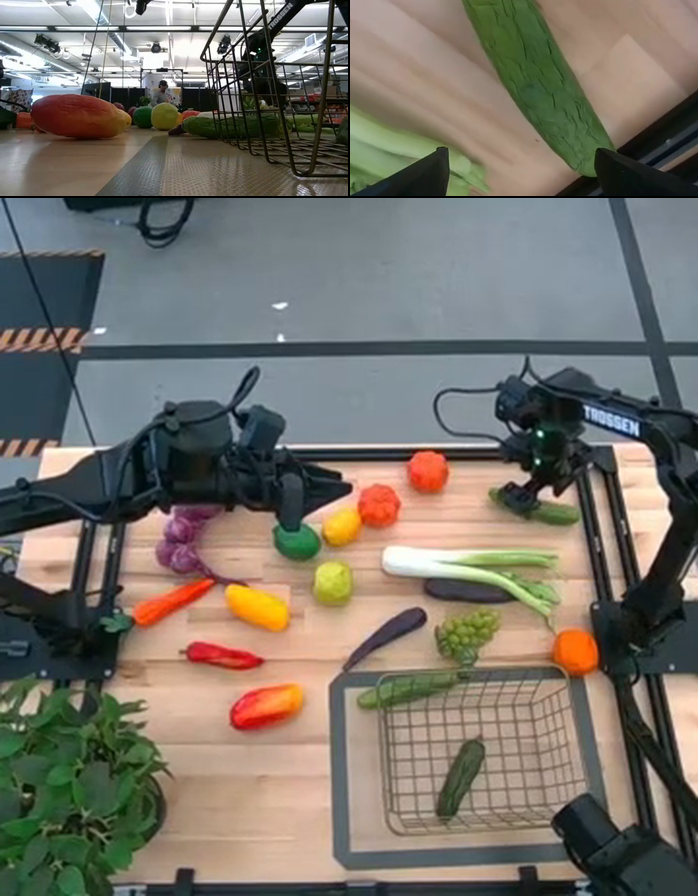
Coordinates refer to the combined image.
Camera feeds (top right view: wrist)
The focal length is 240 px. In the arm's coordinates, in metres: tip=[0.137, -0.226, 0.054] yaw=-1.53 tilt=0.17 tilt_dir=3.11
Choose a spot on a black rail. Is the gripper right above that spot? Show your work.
Black rail: pixel (679, 136)
Where the gripper would land: (523, 121)
Error right in the picture ≈ 0.110 m
Error up in the picture ≈ -0.022 m
Picture right, in the arm's axes = (cos(yaw), sin(yaw)) = (cos(-1.53), sin(-1.53)) = (0.041, -0.999)
Picture up, in the arm's axes = (-sin(yaw), cos(yaw)) = (0.999, 0.041)
Move = error right * picture right + error up * picture up = 0.110 * (0.041, -0.999) + (-0.022) * (0.999, 0.041) = (-0.017, -0.111) m
Target = tip + move = (0.137, -0.226) + (-0.017, -0.111) = (0.120, -0.337) m
Length of the move = sqrt((-0.017)^2 + (-0.111)^2) = 0.112 m
Lined up (within 0.02 m)? 0.112 >= 0.02, so no
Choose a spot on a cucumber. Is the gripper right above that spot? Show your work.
Cucumber: pixel (542, 71)
Where the gripper would land: (523, 121)
Error right in the picture ≈ 0.007 m
Error up in the picture ≈ 0.031 m
Picture right, in the arm's axes = (cos(yaw), sin(yaw)) = (cos(-1.53), sin(-1.53)) = (0.041, -0.999)
Picture up, in the arm's axes = (-sin(yaw), cos(yaw)) = (0.999, 0.041)
Move = error right * picture right + error up * picture up = 0.007 * (0.041, -0.999) + 0.031 * (0.999, 0.041) = (0.031, -0.006) m
Target = tip + move = (0.137, -0.226) + (0.031, -0.006) = (0.168, -0.232) m
Length of the move = sqrt(0.031^2 + (-0.006)^2) = 0.032 m
Lined up (within 0.02 m)? 0.032 >= 0.02, so no
